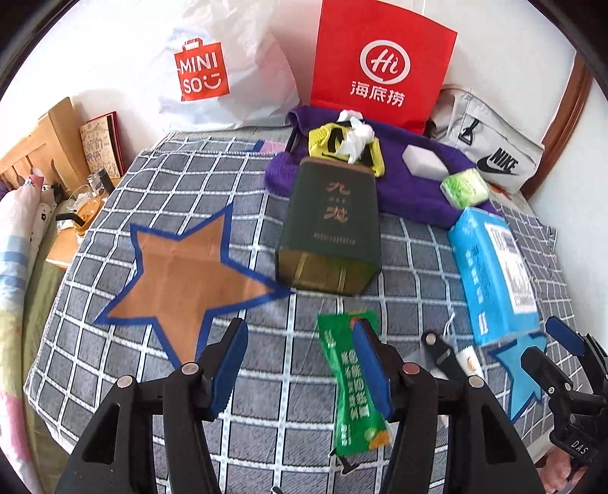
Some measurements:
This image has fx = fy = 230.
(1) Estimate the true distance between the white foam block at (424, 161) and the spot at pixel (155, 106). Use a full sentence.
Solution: The distance from the white foam block at (424, 161) to the spot at pixel (155, 106) is 63.4 cm.
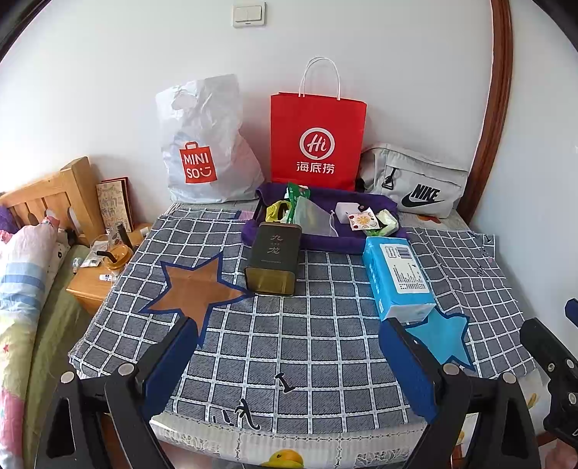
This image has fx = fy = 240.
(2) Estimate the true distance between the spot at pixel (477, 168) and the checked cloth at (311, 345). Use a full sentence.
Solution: The distance from the spot at pixel (477, 168) to the checked cloth at (311, 345) is 83.2 cm.
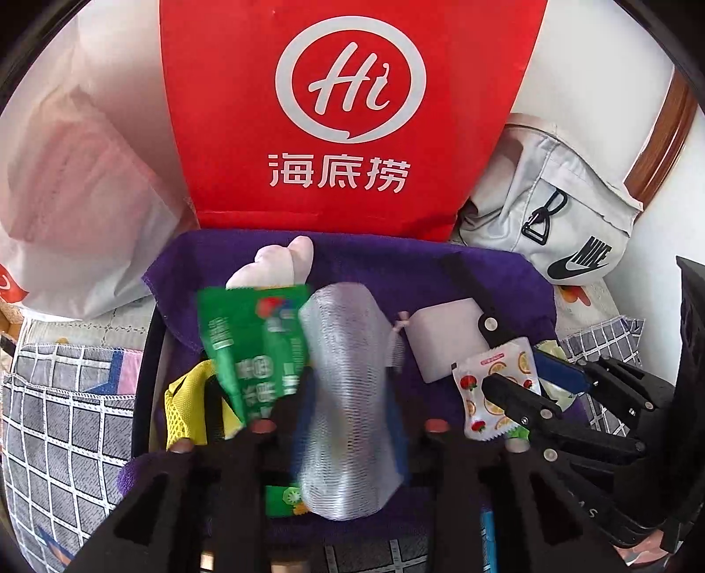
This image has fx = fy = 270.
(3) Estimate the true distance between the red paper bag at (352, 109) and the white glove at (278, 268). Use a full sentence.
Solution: The distance from the red paper bag at (352, 109) to the white glove at (278, 268) is 10.5 cm.
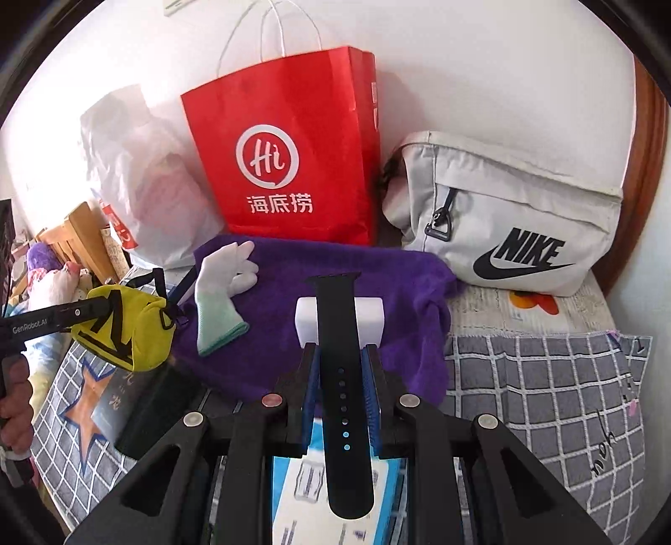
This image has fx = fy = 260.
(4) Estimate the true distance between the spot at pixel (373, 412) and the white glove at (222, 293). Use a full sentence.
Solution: The distance from the spot at pixel (373, 412) to the white glove at (222, 293) is 26.8 cm.
